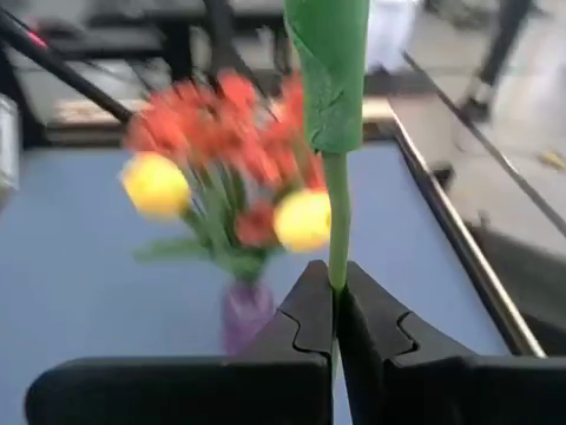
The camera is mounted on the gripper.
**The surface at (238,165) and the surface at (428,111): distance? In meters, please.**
2.685 m

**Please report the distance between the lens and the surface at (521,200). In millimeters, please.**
2037 mm

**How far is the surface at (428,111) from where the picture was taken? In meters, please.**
2.661 m

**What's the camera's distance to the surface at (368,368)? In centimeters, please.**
6.9 cm

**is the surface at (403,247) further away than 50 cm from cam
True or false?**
true

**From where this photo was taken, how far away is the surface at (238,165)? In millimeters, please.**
292 mm

